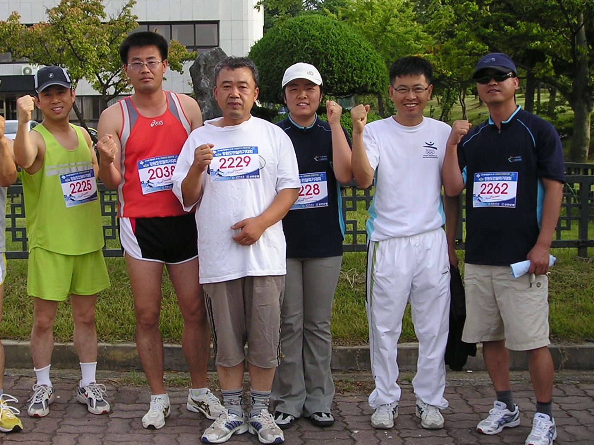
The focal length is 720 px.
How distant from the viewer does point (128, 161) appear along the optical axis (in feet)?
14.4

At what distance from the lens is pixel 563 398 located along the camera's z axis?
5058 mm

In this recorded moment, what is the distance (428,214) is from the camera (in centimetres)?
446

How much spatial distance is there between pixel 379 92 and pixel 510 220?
9.62m

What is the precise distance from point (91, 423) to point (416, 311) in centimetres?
215

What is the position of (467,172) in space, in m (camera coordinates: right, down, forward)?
(1.03, -0.30, 4.46)

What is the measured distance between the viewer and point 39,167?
4456 mm

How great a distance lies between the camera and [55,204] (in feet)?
14.7

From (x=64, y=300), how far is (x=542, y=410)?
9.82 feet

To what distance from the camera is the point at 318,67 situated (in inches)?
484

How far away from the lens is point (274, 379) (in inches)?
187

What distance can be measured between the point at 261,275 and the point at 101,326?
88.1 inches

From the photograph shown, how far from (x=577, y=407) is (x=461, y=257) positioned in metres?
2.86

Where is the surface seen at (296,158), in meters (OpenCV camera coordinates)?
(-0.01, -0.39, 4.39)

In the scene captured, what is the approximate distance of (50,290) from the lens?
14.7 feet

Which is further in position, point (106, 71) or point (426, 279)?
point (106, 71)

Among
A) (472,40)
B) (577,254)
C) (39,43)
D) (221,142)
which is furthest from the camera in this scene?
(39,43)

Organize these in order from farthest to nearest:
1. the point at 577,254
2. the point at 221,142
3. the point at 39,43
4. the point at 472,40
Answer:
the point at 39,43, the point at 472,40, the point at 577,254, the point at 221,142

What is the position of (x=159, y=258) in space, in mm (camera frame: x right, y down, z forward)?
(-845, 223, 4398)

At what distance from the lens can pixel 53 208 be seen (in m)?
4.48

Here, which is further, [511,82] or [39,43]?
[39,43]

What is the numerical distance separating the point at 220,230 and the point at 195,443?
127cm

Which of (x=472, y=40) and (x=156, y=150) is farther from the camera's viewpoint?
(x=472, y=40)
